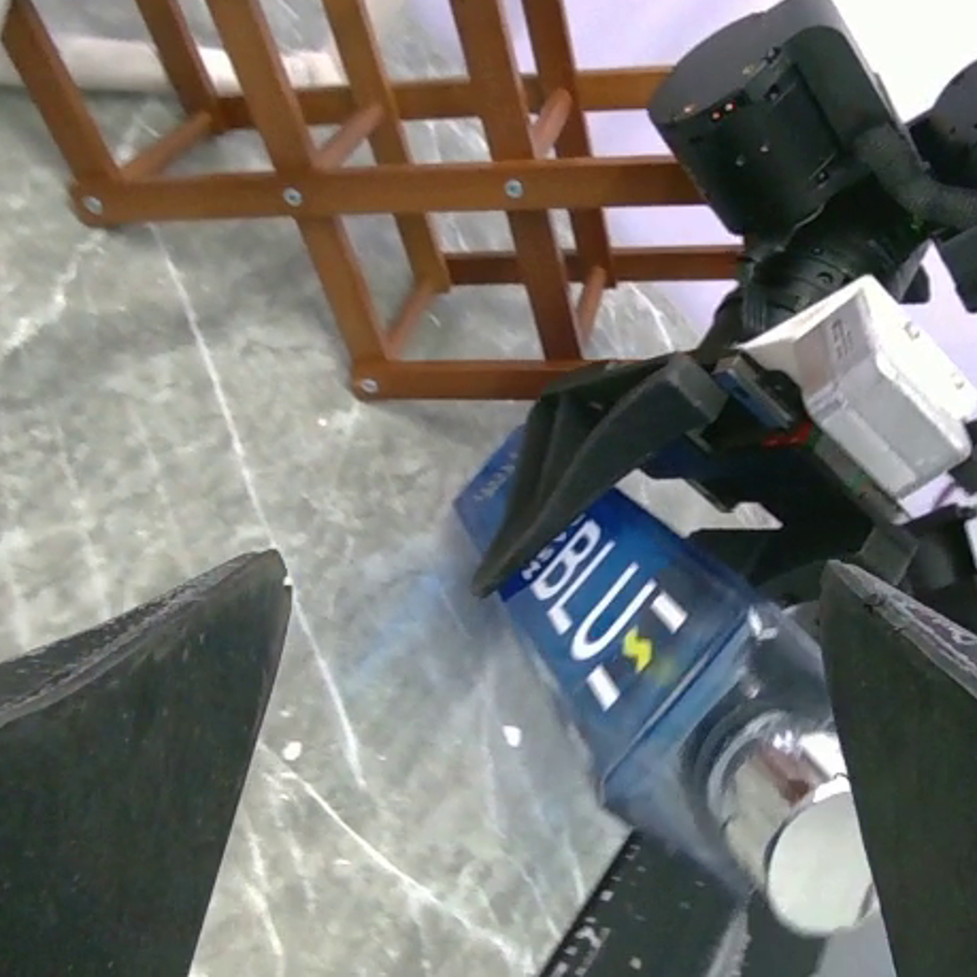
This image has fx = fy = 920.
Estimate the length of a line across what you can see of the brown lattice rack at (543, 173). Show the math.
True span: about 19.6 cm
Opposite edges: (369, 24), (369, 396)
Span in pixels = 396 - 24 = 372 px
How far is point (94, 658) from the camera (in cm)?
9.7
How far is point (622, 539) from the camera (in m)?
0.27
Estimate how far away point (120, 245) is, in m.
0.45
